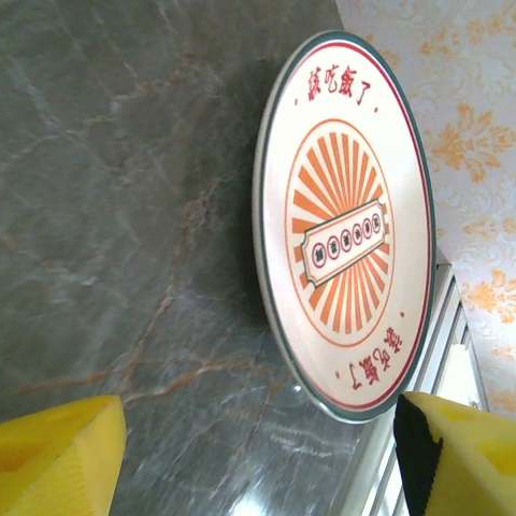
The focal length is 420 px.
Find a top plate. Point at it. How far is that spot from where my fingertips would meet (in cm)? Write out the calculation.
Where the fingertips would meet: pixel (259, 415), depth ≈ 9.4 cm
Top plate: pixel (343, 206), depth ≈ 20.4 cm
Forward = object depth - fingertip depth = 20.4 - 9.4 = 11.0 cm
Right of the fingertips ≈ 4.2 cm
Down from the fingertips ≈ -6.0 cm
Distance = √(forward² + right² + down²) = √(11.0² + 4.2² + (-6.0)²) = 13.2 cm
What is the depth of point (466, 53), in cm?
26.4
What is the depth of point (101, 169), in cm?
11.5
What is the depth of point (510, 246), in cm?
32.7
